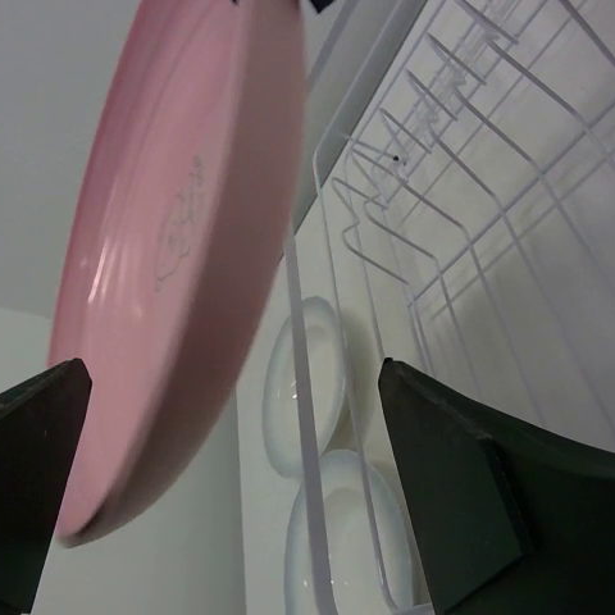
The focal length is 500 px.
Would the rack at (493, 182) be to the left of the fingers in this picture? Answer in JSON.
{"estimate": false}

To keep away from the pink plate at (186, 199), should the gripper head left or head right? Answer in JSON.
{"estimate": "right"}

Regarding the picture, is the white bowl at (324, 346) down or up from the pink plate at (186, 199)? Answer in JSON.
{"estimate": "down"}

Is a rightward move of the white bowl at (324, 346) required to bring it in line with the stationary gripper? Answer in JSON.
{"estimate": false}

